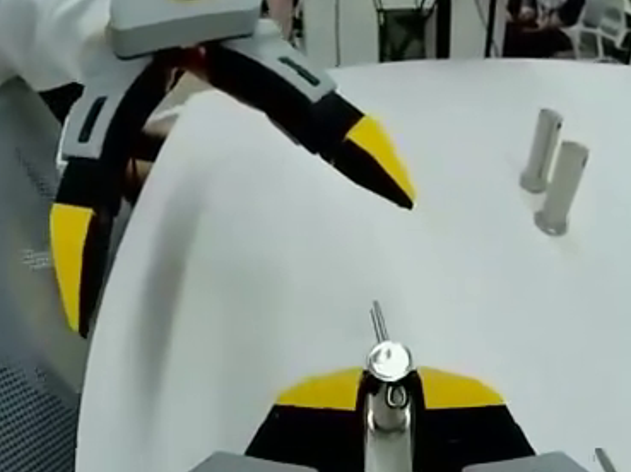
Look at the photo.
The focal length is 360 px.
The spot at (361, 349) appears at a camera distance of 18 centimeters.
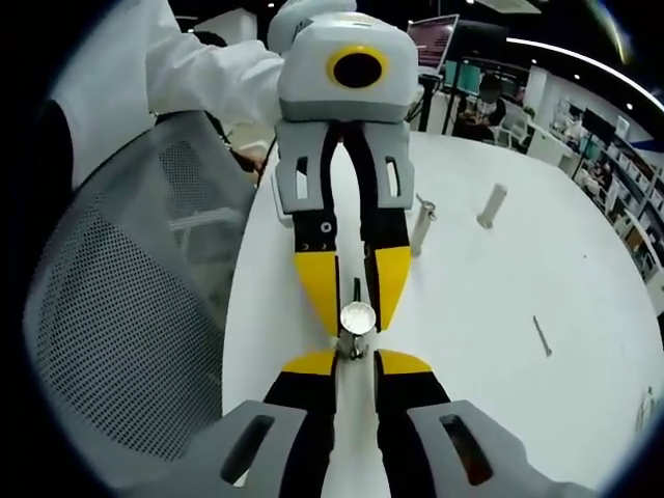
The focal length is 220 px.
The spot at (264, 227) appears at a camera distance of 25 centimeters.
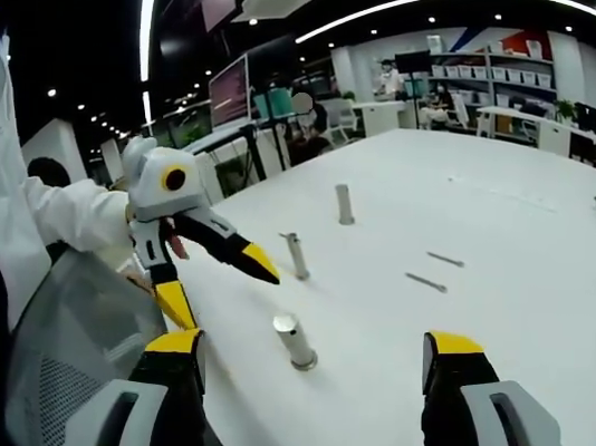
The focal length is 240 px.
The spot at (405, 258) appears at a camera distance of 28 centimeters.
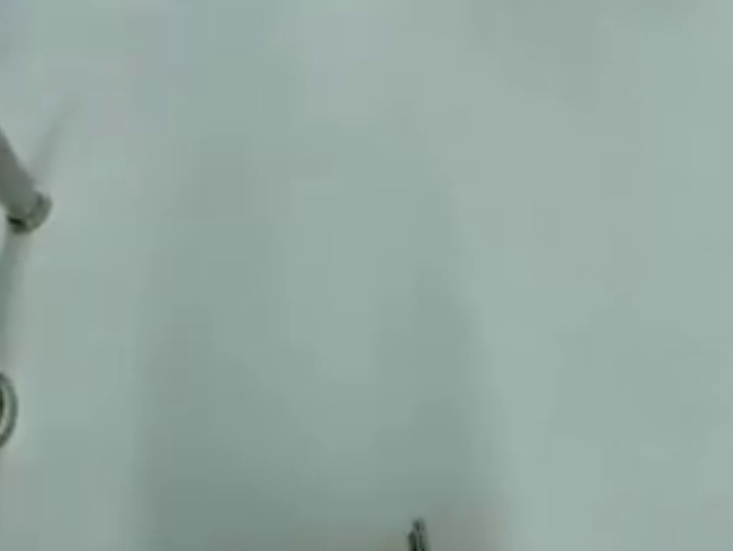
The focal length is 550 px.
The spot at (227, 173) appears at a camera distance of 18 centimeters.
